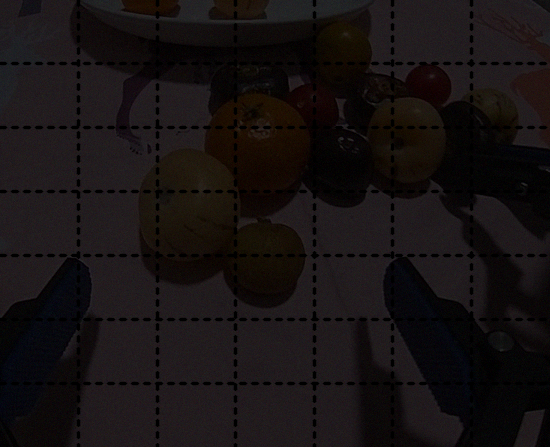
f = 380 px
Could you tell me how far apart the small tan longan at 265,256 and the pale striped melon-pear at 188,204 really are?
Approximately 0.033 meters.
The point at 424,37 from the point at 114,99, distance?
Straight line: 0.251 meters.
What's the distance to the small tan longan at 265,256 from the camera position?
Looks like 0.136 meters.
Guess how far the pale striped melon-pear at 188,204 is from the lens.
That's 0.129 meters.
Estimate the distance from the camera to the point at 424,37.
The depth is 0.275 meters.
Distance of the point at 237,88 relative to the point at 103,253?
0.106 meters or so.
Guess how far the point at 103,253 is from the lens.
Looks like 0.147 meters.
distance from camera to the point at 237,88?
Roughly 0.186 meters.
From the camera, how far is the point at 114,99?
Estimated at 0.198 meters.
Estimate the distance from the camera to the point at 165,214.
0.129 meters, roughly.
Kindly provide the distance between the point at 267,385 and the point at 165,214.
About 0.072 meters.
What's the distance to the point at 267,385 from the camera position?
Close to 0.128 meters.
